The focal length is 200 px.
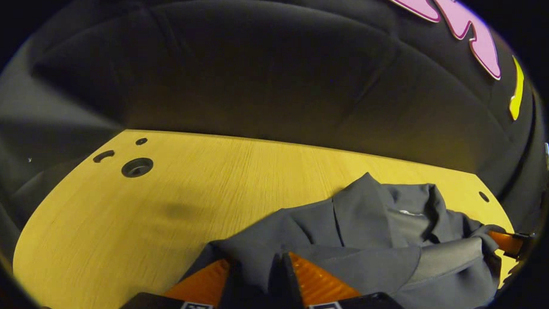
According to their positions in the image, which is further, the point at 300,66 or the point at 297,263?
the point at 300,66

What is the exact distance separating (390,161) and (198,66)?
0.405 meters

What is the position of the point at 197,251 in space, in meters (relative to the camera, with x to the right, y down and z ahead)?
(-0.074, 0.106, 0.154)

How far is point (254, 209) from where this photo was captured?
21.7 centimetres

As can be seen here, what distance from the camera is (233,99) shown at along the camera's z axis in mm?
285

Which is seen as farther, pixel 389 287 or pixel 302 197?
pixel 302 197

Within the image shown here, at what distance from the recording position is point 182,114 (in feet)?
1.020

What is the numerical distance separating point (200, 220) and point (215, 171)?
0.308 ft

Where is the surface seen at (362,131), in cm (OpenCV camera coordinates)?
(15.7, -5.0, 31.5)

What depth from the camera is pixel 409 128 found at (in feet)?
0.961

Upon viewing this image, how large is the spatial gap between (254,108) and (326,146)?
6.18 inches

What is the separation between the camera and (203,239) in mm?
168

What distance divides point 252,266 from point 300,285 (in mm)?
58

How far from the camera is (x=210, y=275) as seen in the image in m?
0.092

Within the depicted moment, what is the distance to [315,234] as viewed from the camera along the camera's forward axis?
18.0 centimetres

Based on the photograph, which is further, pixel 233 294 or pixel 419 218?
pixel 419 218

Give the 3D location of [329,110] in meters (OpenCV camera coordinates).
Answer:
(0.087, -0.080, 0.290)

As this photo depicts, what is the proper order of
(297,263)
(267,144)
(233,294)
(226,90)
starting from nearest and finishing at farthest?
(233,294) < (297,263) < (226,90) < (267,144)

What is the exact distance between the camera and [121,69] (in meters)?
0.217

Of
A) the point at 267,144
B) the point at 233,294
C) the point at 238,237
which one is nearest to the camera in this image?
the point at 233,294

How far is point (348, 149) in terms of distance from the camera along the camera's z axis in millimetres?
358

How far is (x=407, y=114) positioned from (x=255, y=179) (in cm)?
28.7

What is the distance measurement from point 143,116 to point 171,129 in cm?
7.0
